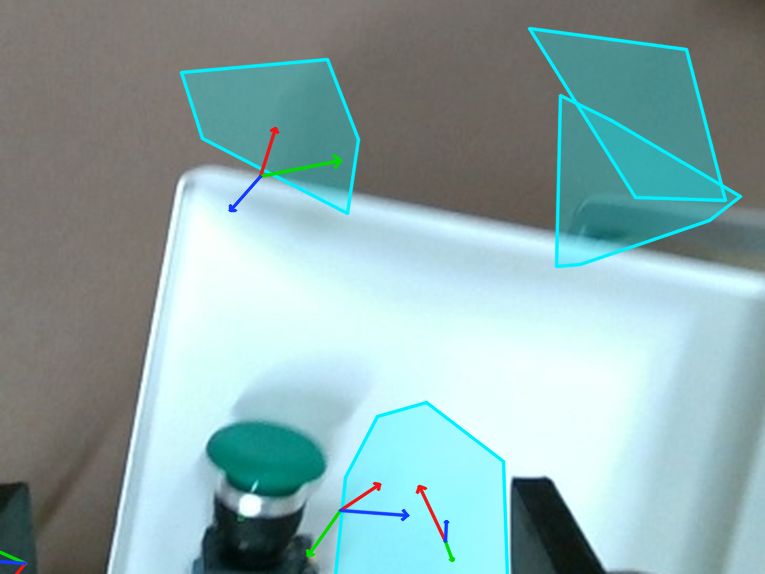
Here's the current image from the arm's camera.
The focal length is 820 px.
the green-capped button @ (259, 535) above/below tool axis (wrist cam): 53 millimeters down.
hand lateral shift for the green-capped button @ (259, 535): 8 millimeters to the left.
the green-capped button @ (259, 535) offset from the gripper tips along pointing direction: 79 millimeters.
